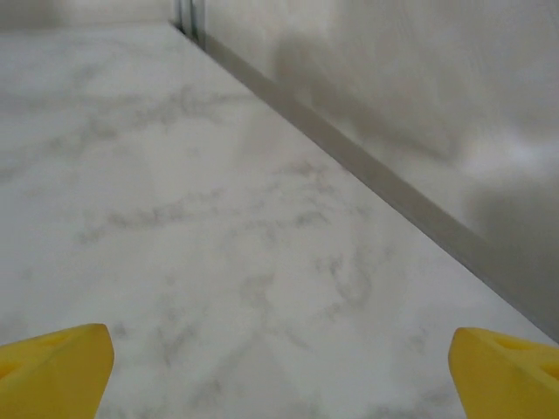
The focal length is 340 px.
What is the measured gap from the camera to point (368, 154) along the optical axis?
13.71 inches

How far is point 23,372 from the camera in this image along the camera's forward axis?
2.57 inches

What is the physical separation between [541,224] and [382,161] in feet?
0.461

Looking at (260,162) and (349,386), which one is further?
(260,162)

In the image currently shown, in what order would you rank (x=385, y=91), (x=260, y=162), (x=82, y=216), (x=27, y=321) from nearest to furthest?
(x=27, y=321) < (x=82, y=216) < (x=260, y=162) < (x=385, y=91)

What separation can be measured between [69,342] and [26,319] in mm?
118

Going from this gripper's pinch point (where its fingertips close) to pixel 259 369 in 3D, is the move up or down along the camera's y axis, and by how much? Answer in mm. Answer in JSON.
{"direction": "down", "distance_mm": 40}

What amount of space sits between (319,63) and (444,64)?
0.457 feet

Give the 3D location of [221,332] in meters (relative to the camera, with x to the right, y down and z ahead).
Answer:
(-0.030, 0.061, 0.175)

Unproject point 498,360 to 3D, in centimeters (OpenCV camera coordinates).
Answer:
(4.8, 3.3, 7.5)

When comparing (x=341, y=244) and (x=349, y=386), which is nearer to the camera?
(x=349, y=386)

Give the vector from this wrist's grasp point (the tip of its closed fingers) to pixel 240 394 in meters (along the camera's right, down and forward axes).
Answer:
(-0.018, 0.047, 0.063)

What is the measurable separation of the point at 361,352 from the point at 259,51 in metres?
0.381

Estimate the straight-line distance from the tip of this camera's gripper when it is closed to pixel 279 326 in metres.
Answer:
0.092

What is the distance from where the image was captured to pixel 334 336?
18.3 centimetres

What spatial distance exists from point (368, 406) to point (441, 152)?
0.210m

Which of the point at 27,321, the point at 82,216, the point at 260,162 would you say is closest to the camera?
the point at 27,321

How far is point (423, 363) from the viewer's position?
0.178 metres

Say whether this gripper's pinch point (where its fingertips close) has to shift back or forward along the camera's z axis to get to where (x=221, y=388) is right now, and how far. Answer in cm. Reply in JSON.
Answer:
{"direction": "forward", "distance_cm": 6.4}

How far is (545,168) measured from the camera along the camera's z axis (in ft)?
0.749

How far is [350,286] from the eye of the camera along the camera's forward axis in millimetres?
207

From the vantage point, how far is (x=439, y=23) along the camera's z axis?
0.249 meters

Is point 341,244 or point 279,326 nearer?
point 279,326

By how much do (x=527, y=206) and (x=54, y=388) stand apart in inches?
11.35

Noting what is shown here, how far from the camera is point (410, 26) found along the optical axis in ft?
0.877

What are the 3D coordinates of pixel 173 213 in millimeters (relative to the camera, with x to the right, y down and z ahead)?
(-70, 1, 228)

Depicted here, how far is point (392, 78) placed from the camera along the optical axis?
296 millimetres
